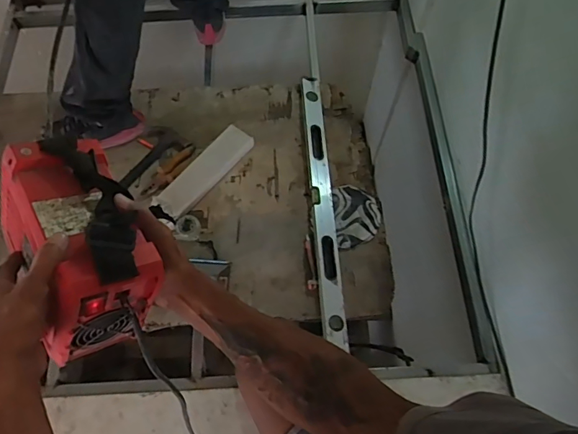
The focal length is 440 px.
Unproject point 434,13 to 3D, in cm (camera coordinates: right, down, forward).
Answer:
(42.0, -59.0, 128.1)

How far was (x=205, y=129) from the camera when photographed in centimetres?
127.1

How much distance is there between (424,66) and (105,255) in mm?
1235

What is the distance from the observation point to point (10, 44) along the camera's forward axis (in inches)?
56.87

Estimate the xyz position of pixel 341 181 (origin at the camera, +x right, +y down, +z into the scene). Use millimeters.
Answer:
(142, -98, 1203)

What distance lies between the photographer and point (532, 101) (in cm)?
77.0

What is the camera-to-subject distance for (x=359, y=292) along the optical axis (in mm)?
1047

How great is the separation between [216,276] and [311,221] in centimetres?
27.4

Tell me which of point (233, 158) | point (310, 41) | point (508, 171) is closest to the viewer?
point (508, 171)

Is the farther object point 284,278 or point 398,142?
point 398,142

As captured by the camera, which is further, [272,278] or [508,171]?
[272,278]

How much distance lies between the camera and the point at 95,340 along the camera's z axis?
0.483 metres

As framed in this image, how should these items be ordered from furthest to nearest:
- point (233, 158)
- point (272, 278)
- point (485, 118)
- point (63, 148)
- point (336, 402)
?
point (233, 158) → point (272, 278) → point (485, 118) → point (63, 148) → point (336, 402)

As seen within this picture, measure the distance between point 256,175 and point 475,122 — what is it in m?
0.547

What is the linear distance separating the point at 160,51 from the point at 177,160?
74.5 centimetres

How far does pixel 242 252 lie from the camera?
1089 millimetres

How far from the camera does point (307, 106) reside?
1235 millimetres

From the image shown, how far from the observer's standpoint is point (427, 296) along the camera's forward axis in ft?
4.667

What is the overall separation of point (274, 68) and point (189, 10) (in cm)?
48.5

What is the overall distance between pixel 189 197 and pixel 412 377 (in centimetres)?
68.1

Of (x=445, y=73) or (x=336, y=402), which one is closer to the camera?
(x=336, y=402)

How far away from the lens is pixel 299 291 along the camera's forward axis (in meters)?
1.045

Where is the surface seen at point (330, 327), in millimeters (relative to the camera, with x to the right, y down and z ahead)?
(93, 249, 985)
